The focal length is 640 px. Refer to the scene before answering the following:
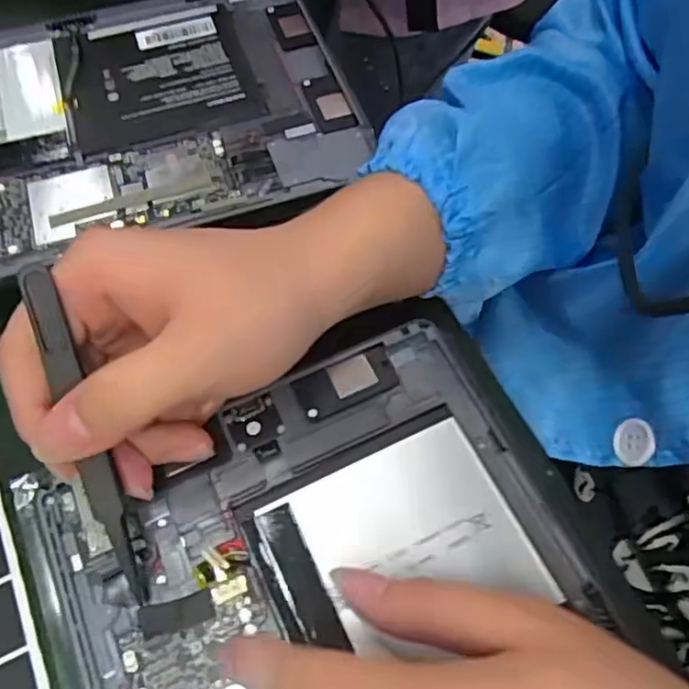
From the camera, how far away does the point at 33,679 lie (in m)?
0.228

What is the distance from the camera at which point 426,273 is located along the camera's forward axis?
0.269 meters

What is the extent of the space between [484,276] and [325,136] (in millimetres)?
108

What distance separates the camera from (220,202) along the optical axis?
29.3 cm

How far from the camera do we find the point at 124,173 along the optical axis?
0.989 ft

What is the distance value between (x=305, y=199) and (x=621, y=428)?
0.174m

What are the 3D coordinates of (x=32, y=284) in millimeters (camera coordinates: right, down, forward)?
(-92, -18, 185)

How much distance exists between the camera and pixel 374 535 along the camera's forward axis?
231mm

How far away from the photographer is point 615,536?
320 mm

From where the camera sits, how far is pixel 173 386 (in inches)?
7.44

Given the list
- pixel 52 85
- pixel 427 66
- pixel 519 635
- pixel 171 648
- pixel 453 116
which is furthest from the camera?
pixel 427 66

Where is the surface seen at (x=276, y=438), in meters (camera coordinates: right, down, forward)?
(-0.026, 0.036, 0.246)

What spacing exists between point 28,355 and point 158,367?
4.2cm

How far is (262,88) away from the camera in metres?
0.332

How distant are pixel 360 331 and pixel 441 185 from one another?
2.66 inches

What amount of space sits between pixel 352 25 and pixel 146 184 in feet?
1.568

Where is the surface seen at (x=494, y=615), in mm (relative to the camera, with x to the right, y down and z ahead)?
(41, 74, 181)

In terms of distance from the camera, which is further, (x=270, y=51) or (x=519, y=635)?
(x=270, y=51)

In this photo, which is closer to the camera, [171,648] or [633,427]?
[171,648]

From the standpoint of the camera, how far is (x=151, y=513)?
232 mm

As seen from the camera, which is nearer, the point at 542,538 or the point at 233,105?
the point at 542,538

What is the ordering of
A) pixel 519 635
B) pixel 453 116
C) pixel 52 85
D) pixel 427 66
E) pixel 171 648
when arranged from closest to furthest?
pixel 519 635
pixel 171 648
pixel 453 116
pixel 52 85
pixel 427 66
